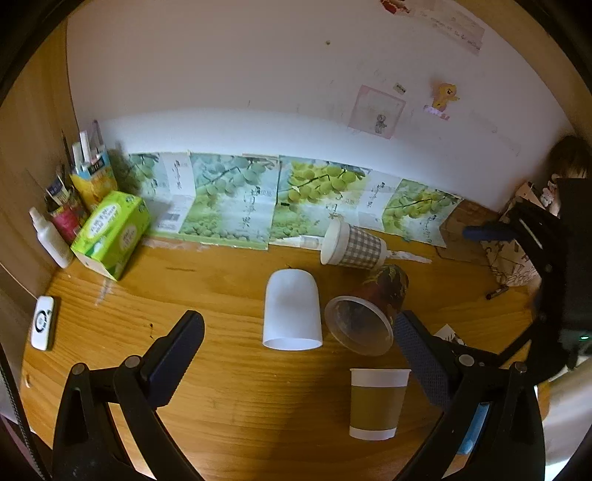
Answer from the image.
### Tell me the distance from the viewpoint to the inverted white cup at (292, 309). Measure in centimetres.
23.8cm, roughly.

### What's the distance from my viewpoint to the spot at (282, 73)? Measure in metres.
About 0.236m.

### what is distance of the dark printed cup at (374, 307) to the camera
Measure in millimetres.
222mm.

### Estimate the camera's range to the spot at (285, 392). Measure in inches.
Its depth is about 8.9in.

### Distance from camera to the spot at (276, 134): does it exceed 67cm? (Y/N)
N.

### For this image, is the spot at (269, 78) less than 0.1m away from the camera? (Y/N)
N.

